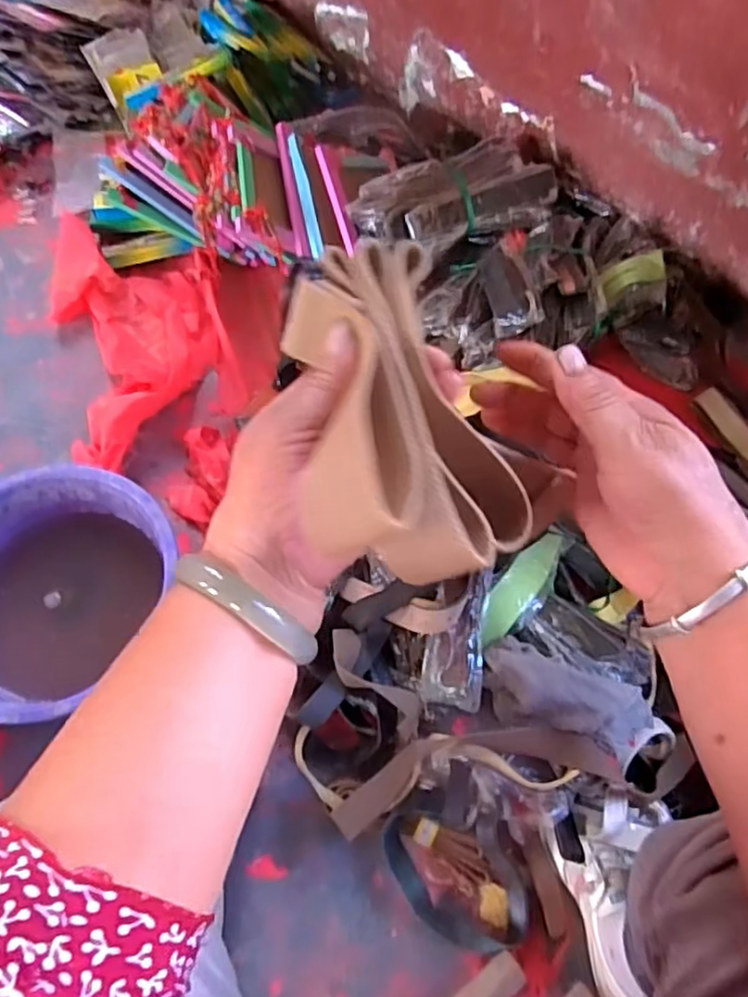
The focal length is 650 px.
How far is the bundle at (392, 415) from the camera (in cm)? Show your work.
Opposite edges: (323, 257), (464, 575)
Real span ≈ 15.1 cm
Span in pixels = √((464 - 323)² + (575 - 257)²) = 348 px
Depth = focal length · real span / span in pixels = 650 · 15.1 / 348 = 28.2 cm
